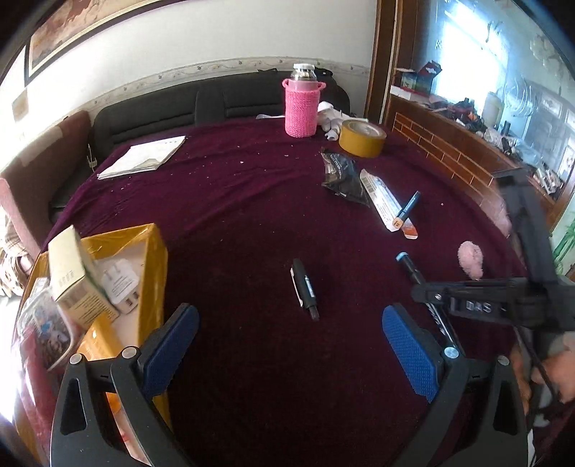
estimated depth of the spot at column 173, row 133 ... 20 inches
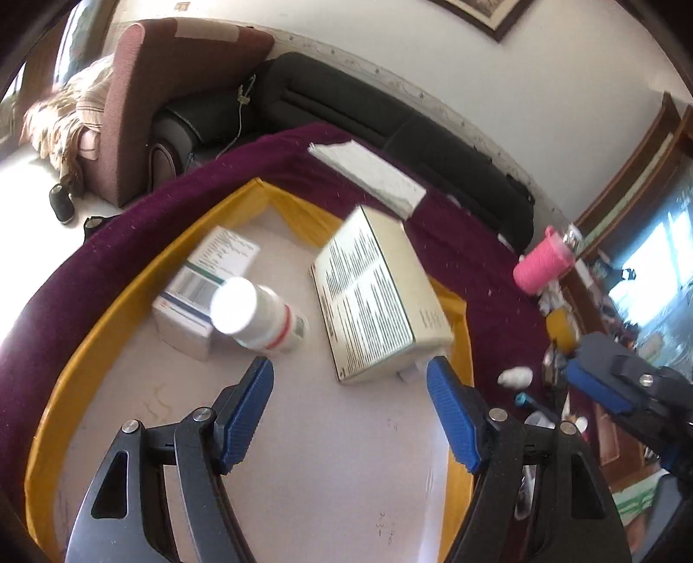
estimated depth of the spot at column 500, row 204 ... 51 inches
